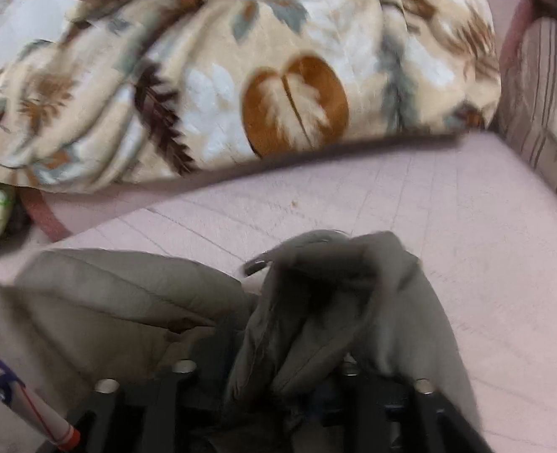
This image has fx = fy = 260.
Q: How far back from the lens is pixel (354, 217) (cm)?
A: 23.9
Q: Guess how far pixel (351, 103) is from the lens. In cm, please.
A: 23.2
Q: camera to pixel (307, 76) distance pls
In cm, please.
A: 23.1
Q: What is the depth value of pixel (405, 79) (cm)?
A: 22.6
Q: Tell me if pixel (349, 226) is farther away than pixel (470, 156). Reply YES or NO.
A: NO
Q: Guess how far pixel (361, 100) is from the lens. In cm, please.
A: 22.9
